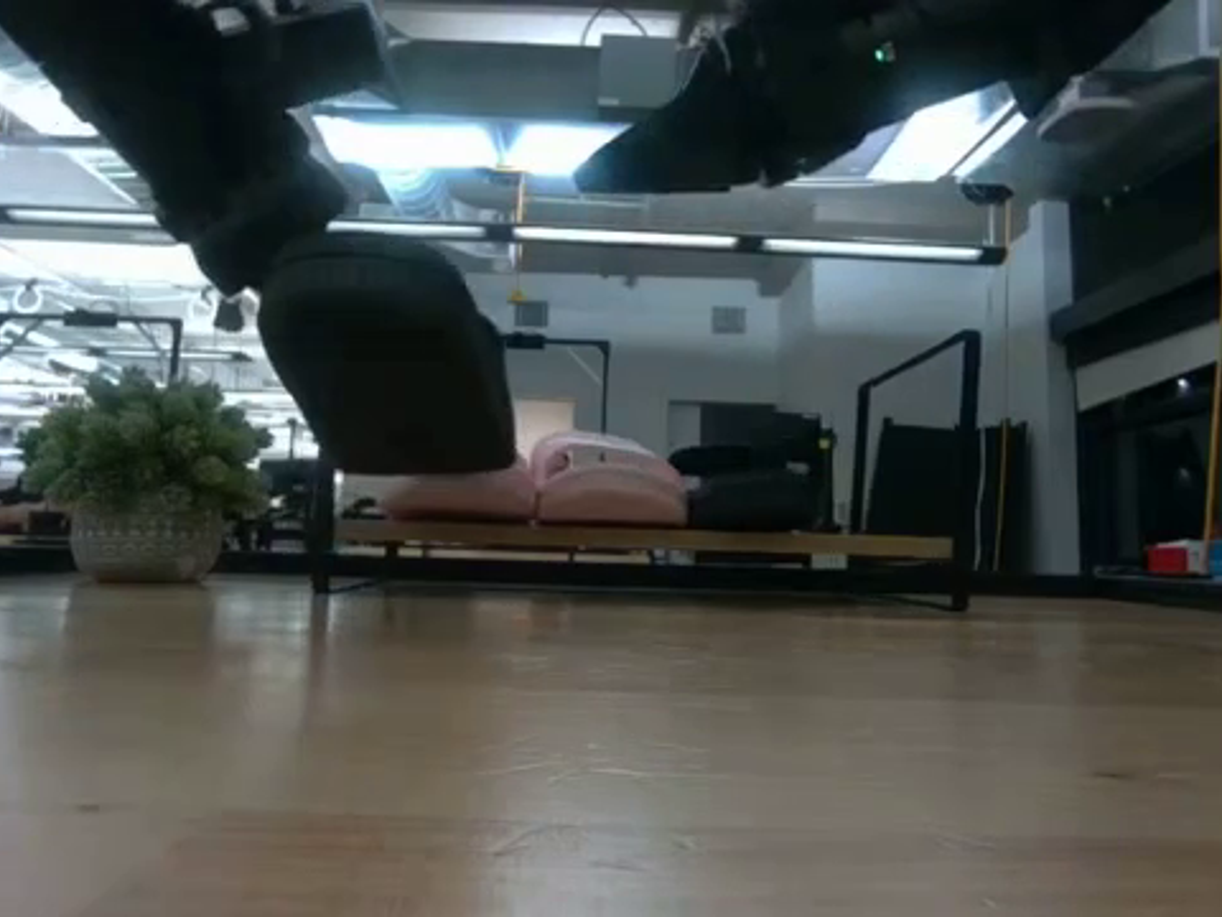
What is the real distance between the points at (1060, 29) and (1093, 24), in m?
0.03
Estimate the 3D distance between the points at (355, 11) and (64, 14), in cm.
9.9
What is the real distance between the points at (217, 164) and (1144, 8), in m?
0.39
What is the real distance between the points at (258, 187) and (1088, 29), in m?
0.36
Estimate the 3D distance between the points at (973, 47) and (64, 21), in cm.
34.7
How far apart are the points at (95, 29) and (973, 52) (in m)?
0.34
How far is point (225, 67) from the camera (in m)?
0.31
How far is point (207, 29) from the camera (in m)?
0.31
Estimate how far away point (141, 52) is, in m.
0.29
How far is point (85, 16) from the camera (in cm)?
28.2
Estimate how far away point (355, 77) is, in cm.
33.3
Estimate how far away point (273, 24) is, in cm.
31.2
